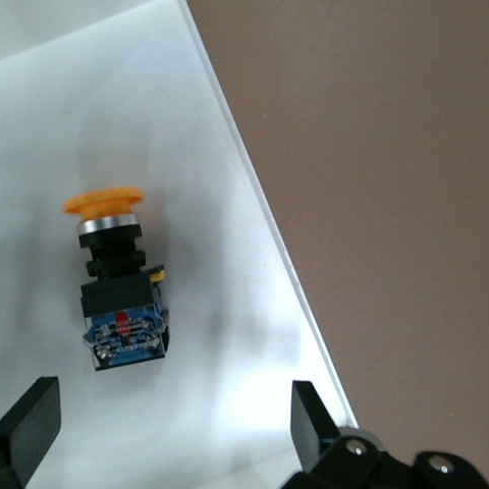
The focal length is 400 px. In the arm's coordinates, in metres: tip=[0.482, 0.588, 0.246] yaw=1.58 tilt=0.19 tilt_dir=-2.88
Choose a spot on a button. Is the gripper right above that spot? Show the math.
Button: pixel (116, 285)
Going straight down, the gripper lands at: (187, 367)
Error right in the picture ≈ -0.029 m
Error up in the picture ≈ 0.043 m
Picture right, in the arm's axes = (cos(yaw), sin(yaw)) = (cos(1.58), sin(1.58)) = (-0.009, 1.000)
Picture up, in the arm's axes = (-sin(yaw), cos(yaw)) = (-1.000, -0.009)
Move = error right × picture right + error up × picture up = -0.029 × (-0.009, 1.000) + 0.043 × (-1.000, -0.009) = (-0.043, -0.029) m
Target = tip + move = (0.482, 0.588) + (-0.043, -0.029) = (0.439, 0.559) m
Distance to move = √((-0.043)² + (-0.029)²) = 0.052 m
Lined up (within 0.02 m)? 0.052 ≥ 0.02, so no
